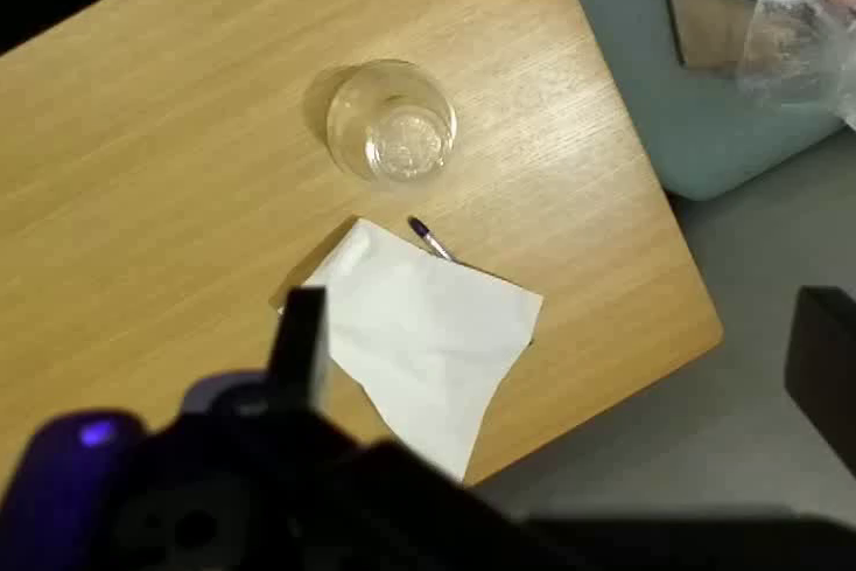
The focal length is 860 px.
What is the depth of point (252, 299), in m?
0.651
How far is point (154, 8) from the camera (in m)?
0.574
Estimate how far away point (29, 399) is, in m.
0.639
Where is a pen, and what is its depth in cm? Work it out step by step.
Pixel: (418, 227)
Edges: (409, 217), (453, 262)
Apparent size = sqrt((453 - 409)**2 + (262 - 217)**2) = 63 px
Real size ~ 5.1 cm
Distance = focal length * real size / apparent size = 860 * 5.1 / 63 = 69.6 cm
